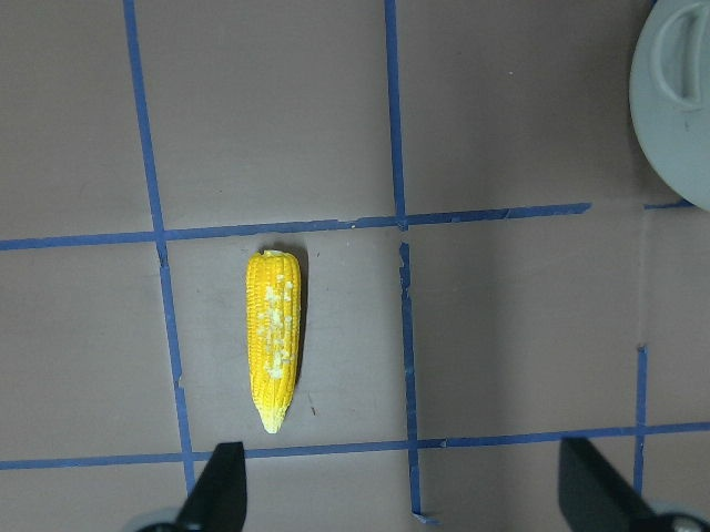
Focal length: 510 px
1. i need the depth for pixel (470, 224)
about 50.4 centimeters
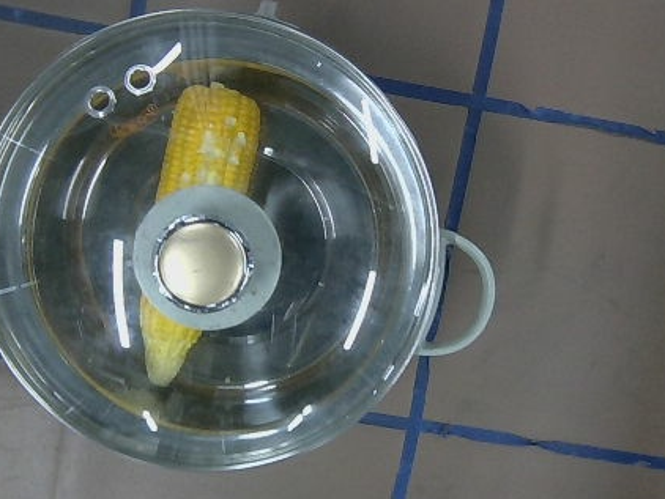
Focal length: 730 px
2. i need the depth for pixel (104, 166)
about 41.5 centimeters
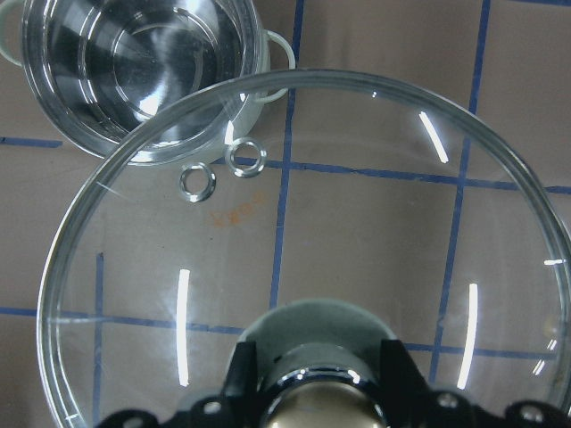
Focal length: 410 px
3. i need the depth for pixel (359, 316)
about 15.6 centimeters
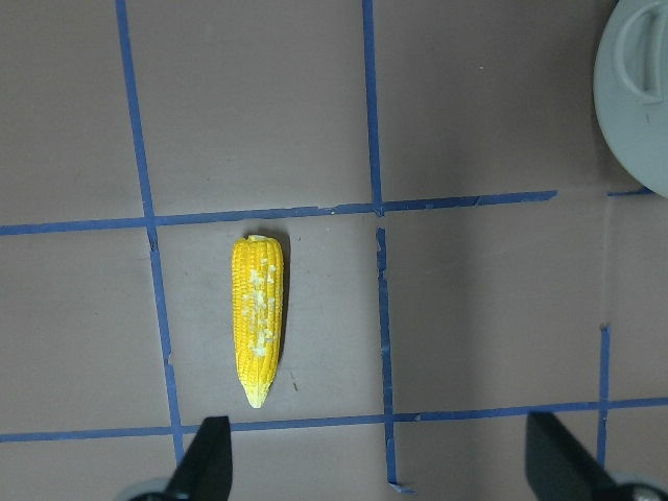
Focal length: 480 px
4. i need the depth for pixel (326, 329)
about 52.7 centimeters
